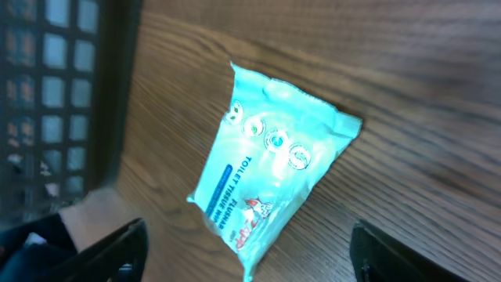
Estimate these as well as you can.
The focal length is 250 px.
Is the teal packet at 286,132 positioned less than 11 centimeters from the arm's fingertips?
Yes
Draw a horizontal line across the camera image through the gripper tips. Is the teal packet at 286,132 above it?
Yes
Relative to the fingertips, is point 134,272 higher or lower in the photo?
Lower
